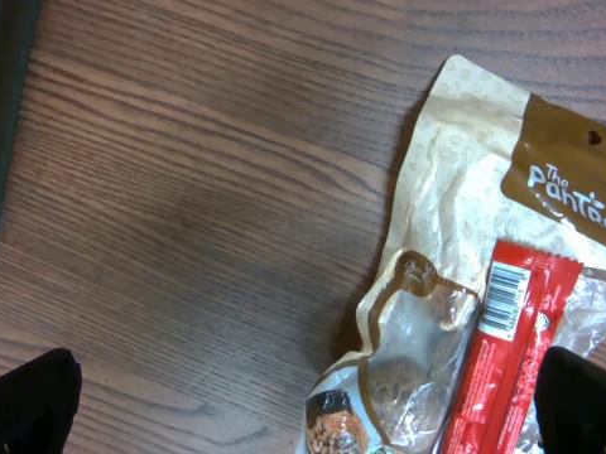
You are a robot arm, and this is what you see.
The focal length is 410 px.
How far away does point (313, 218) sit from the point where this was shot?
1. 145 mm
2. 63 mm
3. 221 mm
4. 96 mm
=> 3. 221 mm
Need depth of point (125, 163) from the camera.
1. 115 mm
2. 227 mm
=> 2. 227 mm
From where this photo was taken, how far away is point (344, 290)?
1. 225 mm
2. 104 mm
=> 1. 225 mm
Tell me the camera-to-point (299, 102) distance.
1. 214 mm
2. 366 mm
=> 1. 214 mm
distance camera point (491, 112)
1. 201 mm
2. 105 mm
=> 1. 201 mm
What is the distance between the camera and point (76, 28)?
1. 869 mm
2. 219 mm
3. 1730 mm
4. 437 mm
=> 2. 219 mm
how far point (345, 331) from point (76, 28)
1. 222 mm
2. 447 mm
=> 1. 222 mm
